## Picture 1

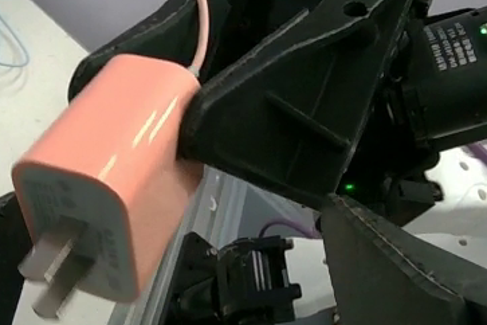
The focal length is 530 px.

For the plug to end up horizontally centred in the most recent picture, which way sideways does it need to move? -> Right
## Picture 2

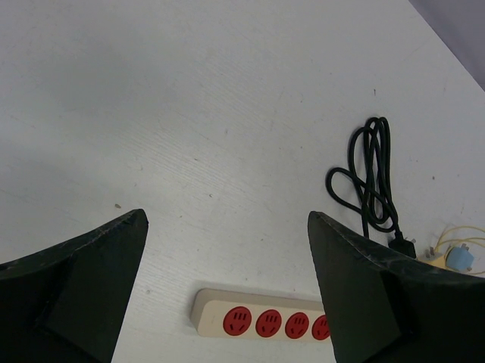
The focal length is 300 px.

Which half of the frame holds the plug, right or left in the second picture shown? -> Right
